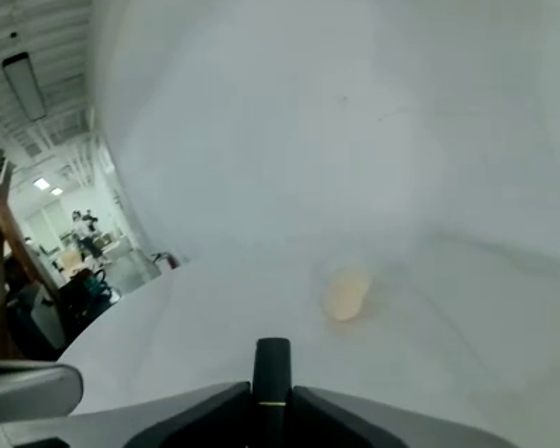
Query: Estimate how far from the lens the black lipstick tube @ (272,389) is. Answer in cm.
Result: 8.5
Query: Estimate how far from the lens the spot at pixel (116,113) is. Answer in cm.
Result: 127.9
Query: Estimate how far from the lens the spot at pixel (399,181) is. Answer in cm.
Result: 31.5
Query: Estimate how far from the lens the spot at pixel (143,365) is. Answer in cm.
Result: 17.5
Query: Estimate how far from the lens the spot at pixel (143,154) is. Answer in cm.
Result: 112.1
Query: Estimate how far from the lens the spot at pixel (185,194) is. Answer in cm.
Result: 89.3
